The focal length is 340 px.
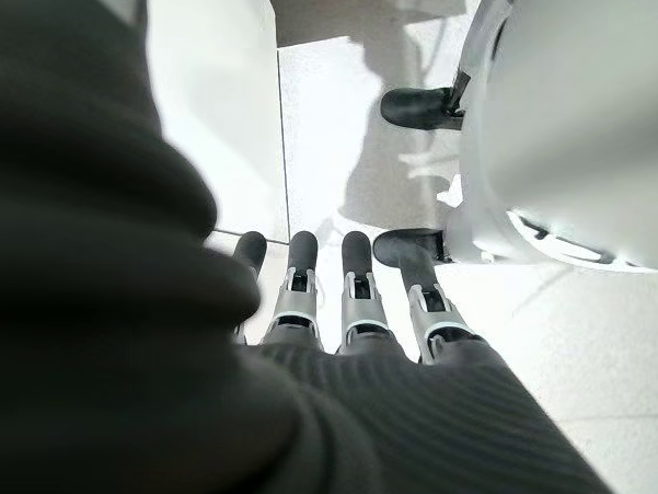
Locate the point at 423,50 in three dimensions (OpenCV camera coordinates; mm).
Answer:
(176, -371, 642)

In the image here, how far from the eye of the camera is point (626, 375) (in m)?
0.546

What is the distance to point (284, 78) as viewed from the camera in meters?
0.646

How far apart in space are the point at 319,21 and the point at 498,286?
59.0 centimetres

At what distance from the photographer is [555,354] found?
553mm

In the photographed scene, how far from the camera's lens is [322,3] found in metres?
0.668

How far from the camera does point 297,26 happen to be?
0.662m

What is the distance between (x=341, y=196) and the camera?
60.9cm

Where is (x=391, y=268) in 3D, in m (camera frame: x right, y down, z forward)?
(0.106, 0.035, 0.599)

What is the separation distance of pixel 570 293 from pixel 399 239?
0.860ft

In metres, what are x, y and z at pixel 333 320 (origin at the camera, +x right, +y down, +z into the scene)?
(0.007, 0.119, 0.583)

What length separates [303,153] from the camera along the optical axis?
0.622 meters

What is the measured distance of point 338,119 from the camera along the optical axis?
630 millimetres

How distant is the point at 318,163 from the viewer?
619mm

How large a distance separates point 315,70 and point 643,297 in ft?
2.114

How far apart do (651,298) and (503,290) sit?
0.205 metres

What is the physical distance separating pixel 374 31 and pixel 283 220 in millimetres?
417

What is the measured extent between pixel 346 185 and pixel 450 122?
20.3 centimetres
